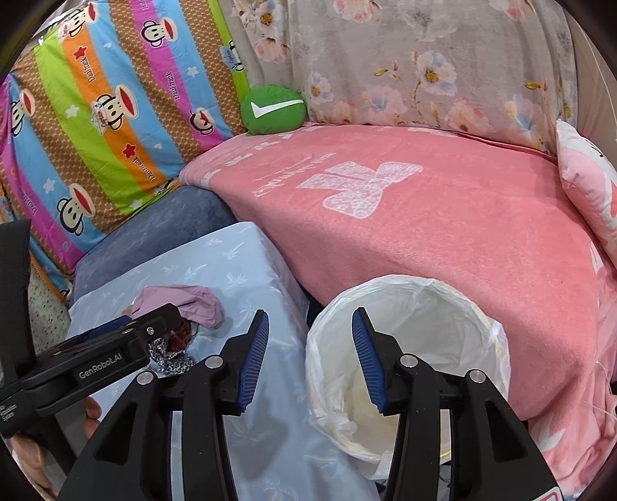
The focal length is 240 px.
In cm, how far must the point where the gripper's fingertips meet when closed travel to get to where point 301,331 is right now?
22.5

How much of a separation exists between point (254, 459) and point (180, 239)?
0.730 metres

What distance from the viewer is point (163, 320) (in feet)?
0.445

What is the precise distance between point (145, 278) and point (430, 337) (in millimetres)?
621

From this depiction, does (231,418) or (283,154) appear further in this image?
(283,154)

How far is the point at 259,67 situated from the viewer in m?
0.956

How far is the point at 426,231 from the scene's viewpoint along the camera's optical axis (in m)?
0.348

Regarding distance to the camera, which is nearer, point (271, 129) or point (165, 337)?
point (165, 337)

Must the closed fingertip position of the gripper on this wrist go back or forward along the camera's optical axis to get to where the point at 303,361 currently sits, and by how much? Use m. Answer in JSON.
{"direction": "forward", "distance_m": 0.147}

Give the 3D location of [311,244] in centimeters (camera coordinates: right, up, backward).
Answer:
(0.3, 2.9, -47.6)

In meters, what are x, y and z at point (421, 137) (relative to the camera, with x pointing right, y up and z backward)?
(0.378, 0.416, -0.674)

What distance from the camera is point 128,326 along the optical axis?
0.340 ft

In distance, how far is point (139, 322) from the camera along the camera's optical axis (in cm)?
11.9

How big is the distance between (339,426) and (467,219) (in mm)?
368

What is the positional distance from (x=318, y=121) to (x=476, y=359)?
1.216m

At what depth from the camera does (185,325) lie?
317mm

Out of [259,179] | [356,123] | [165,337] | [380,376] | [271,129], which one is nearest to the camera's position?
[380,376]

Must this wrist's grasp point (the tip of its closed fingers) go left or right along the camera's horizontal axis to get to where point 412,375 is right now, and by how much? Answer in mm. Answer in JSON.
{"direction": "right", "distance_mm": 35}

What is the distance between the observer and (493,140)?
56.5 centimetres

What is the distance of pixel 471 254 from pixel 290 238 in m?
0.364

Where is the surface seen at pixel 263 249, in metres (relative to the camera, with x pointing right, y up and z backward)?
(-0.094, 0.020, -0.475)

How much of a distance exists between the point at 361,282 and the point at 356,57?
88.4cm

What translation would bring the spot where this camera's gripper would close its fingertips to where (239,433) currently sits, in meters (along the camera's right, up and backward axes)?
(-0.083, -0.165, -0.083)

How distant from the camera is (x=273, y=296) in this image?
1.219ft

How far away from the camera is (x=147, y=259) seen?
66.0 centimetres

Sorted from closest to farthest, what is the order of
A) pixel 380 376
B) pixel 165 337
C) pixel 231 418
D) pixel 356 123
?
pixel 380 376, pixel 231 418, pixel 165 337, pixel 356 123

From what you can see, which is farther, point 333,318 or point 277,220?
point 277,220
